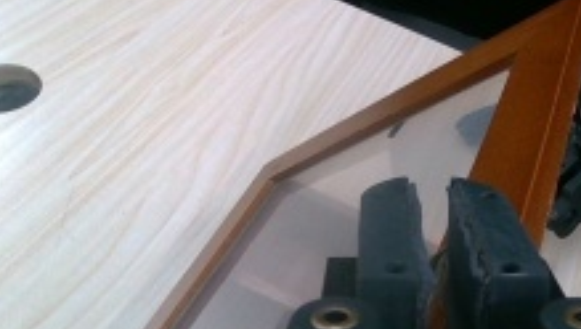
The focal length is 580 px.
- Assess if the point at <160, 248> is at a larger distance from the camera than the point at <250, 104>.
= no
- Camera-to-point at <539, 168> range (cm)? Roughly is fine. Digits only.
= 13
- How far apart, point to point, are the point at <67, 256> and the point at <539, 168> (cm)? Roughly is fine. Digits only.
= 29
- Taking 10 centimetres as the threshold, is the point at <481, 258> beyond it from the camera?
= no
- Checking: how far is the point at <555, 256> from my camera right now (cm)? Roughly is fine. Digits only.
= 37
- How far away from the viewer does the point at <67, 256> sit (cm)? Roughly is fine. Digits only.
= 35
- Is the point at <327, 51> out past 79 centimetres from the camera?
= no
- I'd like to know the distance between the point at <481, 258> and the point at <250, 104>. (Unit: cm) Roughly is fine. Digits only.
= 37
